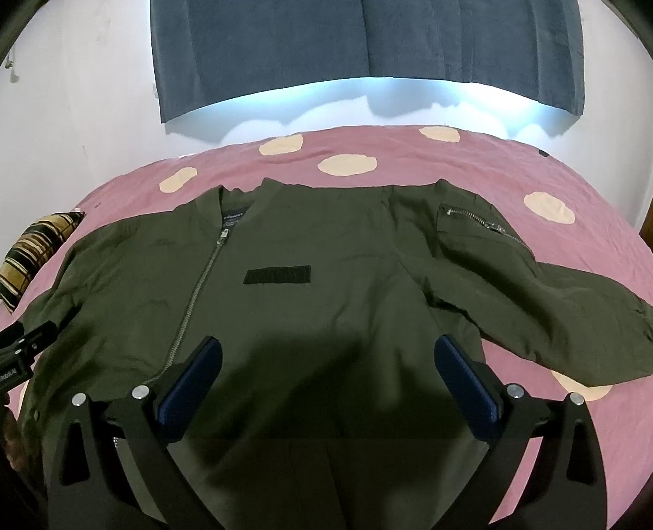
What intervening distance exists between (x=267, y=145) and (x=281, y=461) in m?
0.596

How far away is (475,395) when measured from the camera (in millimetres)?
69

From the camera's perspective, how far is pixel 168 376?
0.074 metres

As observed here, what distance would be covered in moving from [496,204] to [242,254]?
35.1 centimetres

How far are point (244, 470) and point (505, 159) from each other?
2.070 feet

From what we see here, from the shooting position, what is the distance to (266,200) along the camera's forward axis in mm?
349

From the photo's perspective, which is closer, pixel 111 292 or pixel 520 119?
pixel 111 292

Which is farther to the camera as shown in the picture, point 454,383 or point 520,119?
point 520,119

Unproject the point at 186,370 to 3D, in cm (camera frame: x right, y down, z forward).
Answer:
(-5.2, 3.8, 8.0)

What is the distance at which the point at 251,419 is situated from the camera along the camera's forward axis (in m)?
0.149

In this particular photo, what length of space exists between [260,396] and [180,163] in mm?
663

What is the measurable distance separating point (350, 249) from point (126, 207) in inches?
21.40

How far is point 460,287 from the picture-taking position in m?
0.188

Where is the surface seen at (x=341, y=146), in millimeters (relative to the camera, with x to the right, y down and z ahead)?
(30, -241, 489)

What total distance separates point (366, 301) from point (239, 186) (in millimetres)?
332

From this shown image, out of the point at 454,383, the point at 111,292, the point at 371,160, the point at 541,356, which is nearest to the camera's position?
the point at 454,383

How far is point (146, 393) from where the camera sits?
63 mm

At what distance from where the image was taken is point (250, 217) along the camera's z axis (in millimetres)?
328

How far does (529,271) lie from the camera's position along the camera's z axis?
159mm

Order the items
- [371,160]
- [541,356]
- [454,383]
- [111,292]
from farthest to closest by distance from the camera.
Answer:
[371,160], [111,292], [541,356], [454,383]

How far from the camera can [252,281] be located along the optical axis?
0.806 ft

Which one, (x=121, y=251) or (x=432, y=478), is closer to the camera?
(x=432, y=478)

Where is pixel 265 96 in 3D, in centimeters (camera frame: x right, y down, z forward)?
(-19.2, -52.4, 67.0)
